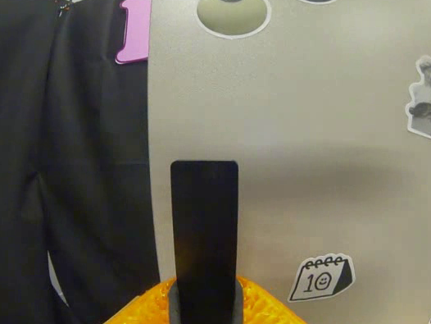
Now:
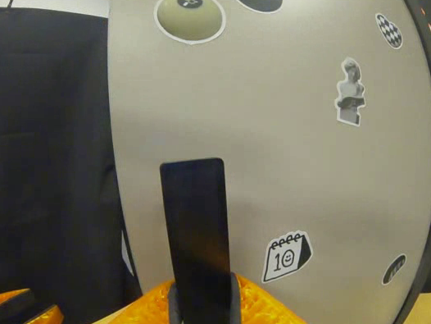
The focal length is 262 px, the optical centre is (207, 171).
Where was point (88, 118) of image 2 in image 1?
[9, 111]
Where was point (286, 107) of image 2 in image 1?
[342, 108]
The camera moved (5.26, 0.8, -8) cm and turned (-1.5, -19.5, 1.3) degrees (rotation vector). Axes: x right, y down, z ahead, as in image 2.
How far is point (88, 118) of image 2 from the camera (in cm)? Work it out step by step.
Match in image 1: (9, 111)
Lens distortion: too large to triangulate
Estimated depth ~ 55.4 cm
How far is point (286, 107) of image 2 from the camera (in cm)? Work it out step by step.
Match in image 1: (342, 108)
Lens distortion: too large to triangulate
Estimated depth ~ 17.1 cm
